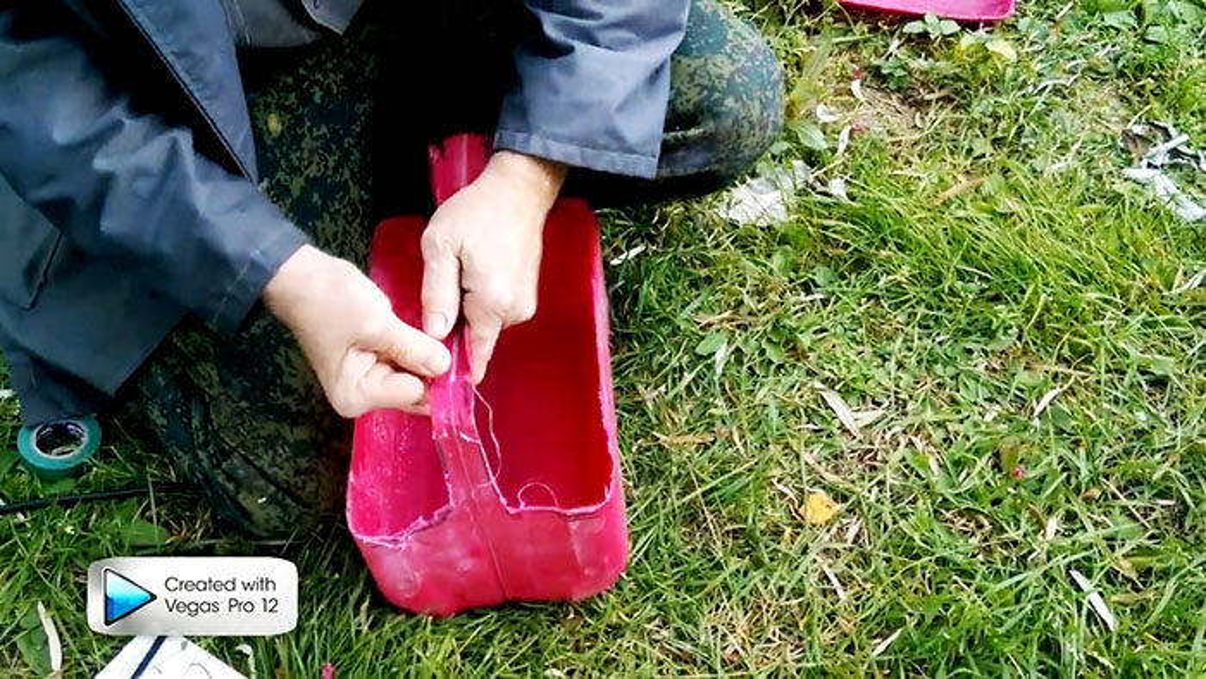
- depth at the red plastic object on grass seen at column 497, row 438 (centimetres): 166
- distance between the red plastic object on grass seen at column 497, row 438 and the roll of electrical tape seen at column 59, row 447 (centimetres): 35
- lens-to-roll of electrical tape seen at column 59, row 447 distance (centimetres): 168
